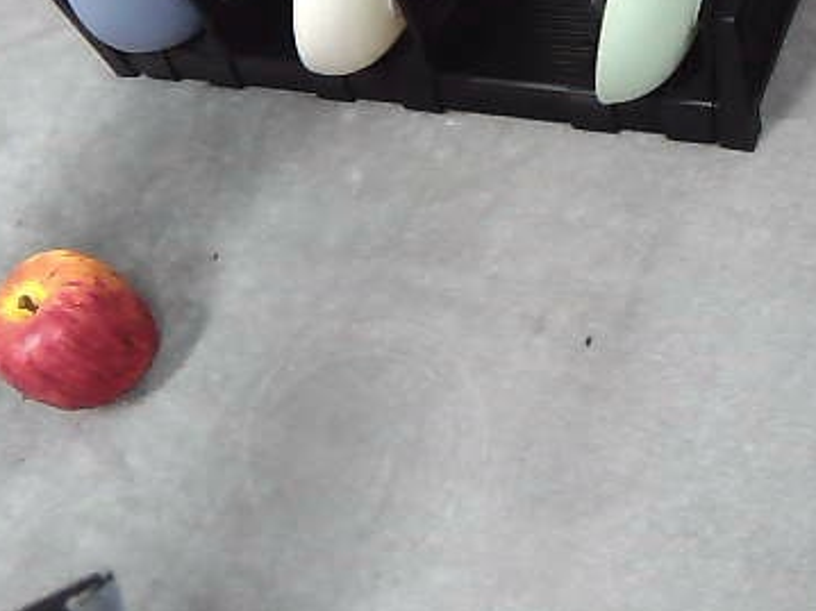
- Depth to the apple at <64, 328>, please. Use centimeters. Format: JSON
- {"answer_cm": 46.5}
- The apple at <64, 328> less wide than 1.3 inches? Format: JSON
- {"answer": false}
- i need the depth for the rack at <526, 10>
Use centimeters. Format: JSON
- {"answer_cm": 54.0}
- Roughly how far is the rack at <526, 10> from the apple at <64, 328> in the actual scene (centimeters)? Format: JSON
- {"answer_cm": 28.3}
